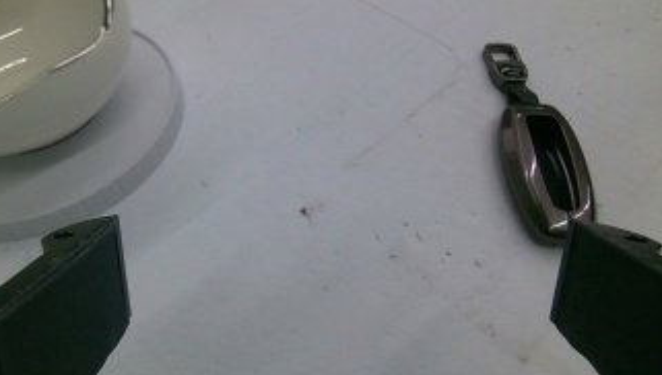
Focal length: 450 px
- Tell me the distance from the viewpoint to the spot at pixel (483, 9).
(1) 39.0 inches
(2) 65.3 inches
(3) 23.3 inches
(4) 13.9 inches
- (4)
- I'm wondering how far the spot at pixel (485, 5) is from the spot at pixel (256, 264).
(1) 10.7 inches
(2) 18.9 inches
- (1)
- What's the distance from my viewpoint to the spot at pixel (221, 361)?
(1) 7.3 inches
(2) 3.6 inches
(3) 14.8 inches
- (1)
- Which one is less deep in the scene, the spot at pixel (580, 29) or the spot at pixel (67, 347)?
(1) the spot at pixel (67, 347)
(2) the spot at pixel (580, 29)
- (1)
- The spot at pixel (485, 5) and the spot at pixel (477, 97): which one is nearer to the camera?
(1) the spot at pixel (477, 97)
(2) the spot at pixel (485, 5)
- (1)
- From this vantage point, how far off is the spot at pixel (256, 264)?
(1) 16.2 inches
(2) 2.3 inches
(3) 4.4 inches
(4) 8.4 inches
- (4)
- What's the length of the vector from the spot at pixel (580, 29) to the spot at pixel (67, 347)?
(1) 10.4 inches
(2) 7.2 inches
(3) 14.9 inches
(4) 21.5 inches
- (3)
- Give the 3D distance separating the spot at pixel (477, 97) and the spot at pixel (221, 361).
(1) 73.4 inches
(2) 35.9 inches
(3) 17.6 inches
(4) 8.6 inches
- (4)
